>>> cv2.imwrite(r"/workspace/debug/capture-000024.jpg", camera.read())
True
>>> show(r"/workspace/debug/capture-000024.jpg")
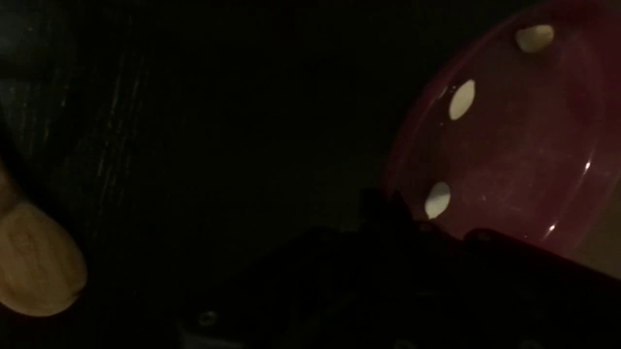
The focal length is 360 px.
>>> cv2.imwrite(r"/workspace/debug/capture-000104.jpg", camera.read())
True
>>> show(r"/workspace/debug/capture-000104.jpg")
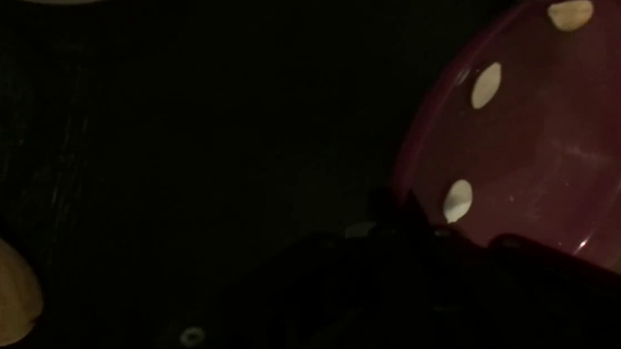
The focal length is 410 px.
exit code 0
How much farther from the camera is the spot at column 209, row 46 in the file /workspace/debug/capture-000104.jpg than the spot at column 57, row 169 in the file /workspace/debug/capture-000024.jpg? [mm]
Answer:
90 mm
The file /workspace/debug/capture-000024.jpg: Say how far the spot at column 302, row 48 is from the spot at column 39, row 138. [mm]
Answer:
156 mm
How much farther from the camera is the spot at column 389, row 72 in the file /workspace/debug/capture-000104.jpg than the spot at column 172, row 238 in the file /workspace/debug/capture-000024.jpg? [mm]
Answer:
140 mm
